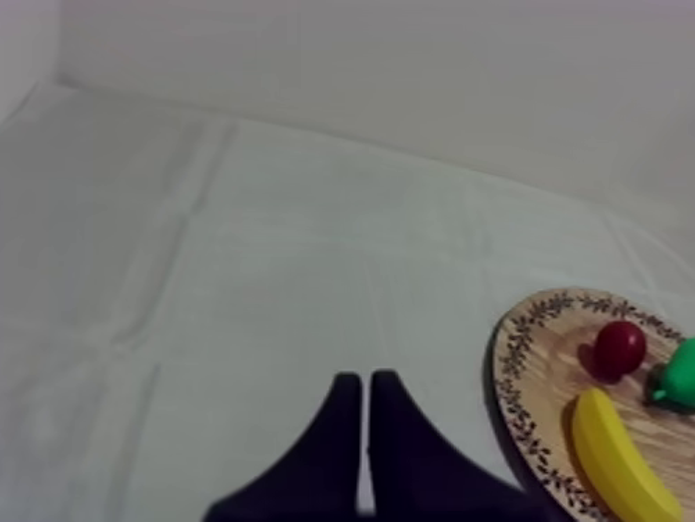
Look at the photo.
Quick one: depth of the pale wall at (443, 71)? Reply in plain English. Answer: Roughly 64.2 centimetres from the viewpoint.
From where the camera is, is the banana at (616, 457) the more distant one compared to the green pear at (692, 371)? Answer: No.
Quick check: how far is the banana at (616, 457) from pixel (154, 254)? Reply in plain English. Answer: That's roughly 37.9 centimetres.
For my depth test, please say which of the small red fruit at (618, 347) and pixel (637, 485) is the farther object. Reply in plain English. Answer: The small red fruit at (618, 347) is farther.
Relative to the camera, is pixel (161, 342) farther off than pixel (547, 250)? Answer: No.
